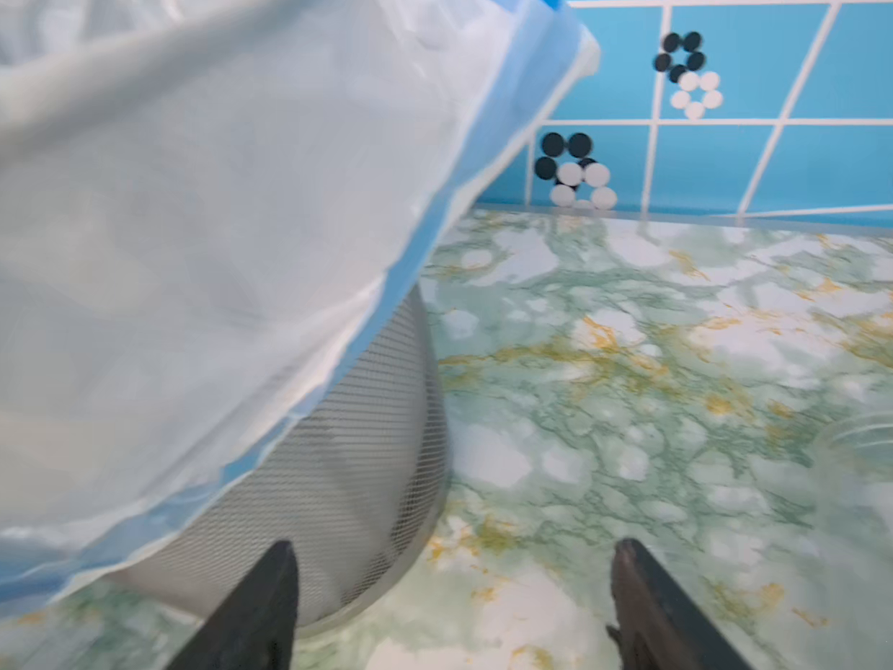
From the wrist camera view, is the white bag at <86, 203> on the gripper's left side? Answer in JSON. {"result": true}
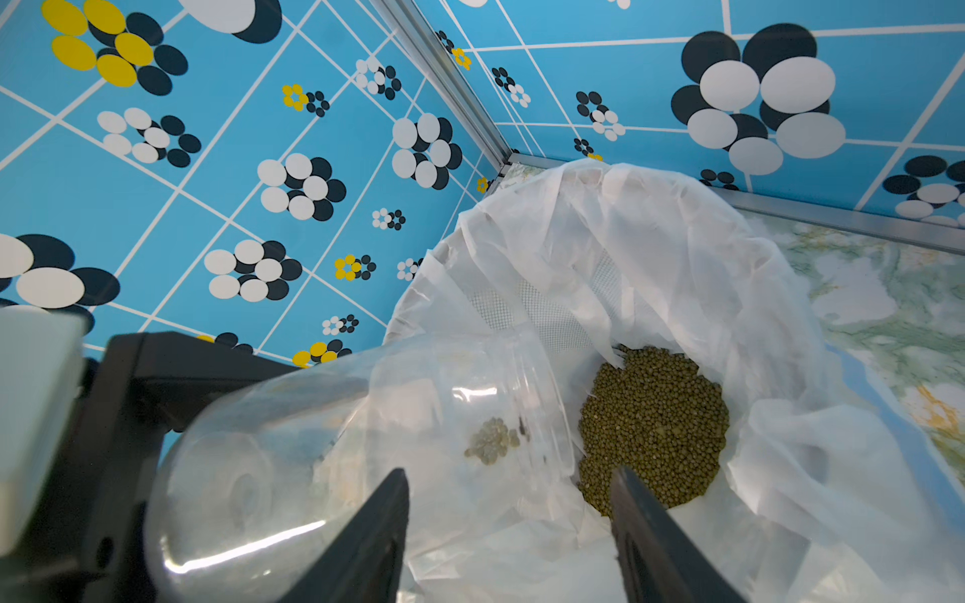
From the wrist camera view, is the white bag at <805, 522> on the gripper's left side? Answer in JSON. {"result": false}
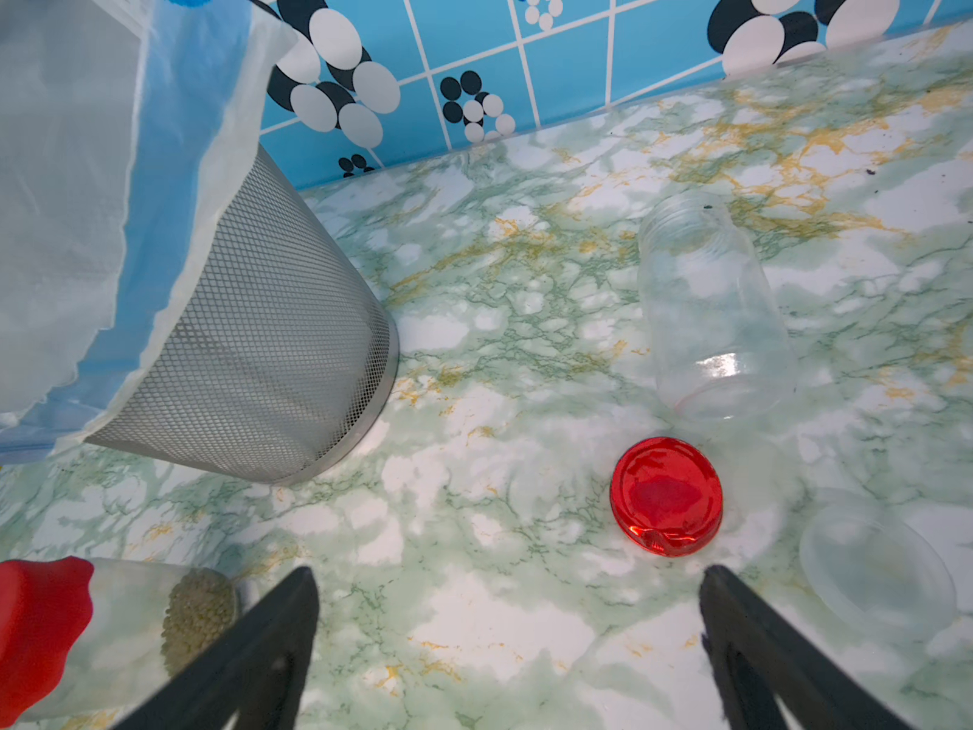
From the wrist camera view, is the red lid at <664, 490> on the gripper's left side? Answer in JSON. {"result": false}
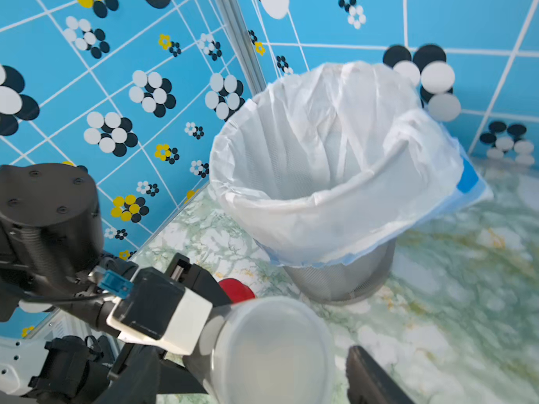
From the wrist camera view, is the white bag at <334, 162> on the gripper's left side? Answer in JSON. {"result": false}
